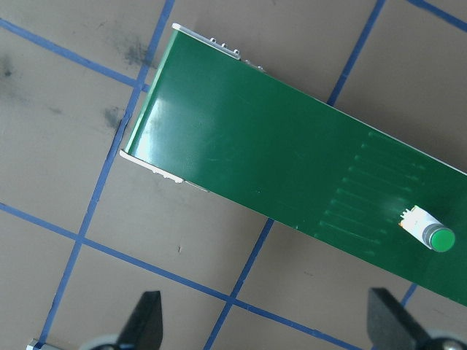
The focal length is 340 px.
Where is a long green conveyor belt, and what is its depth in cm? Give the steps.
Position in the image: (221, 125)
Endpoints: (293, 227), (344, 114)
Span in pixels = √((344 - 293)² + (227 - 114)²) = 124 px
Physical span ≈ 14.7 cm
Depth = focal length × physical span / span in pixels = 340 × 14.7 / 124 = 40.3 cm
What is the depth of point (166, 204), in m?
0.480
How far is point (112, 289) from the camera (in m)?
0.507
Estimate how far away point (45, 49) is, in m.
0.436
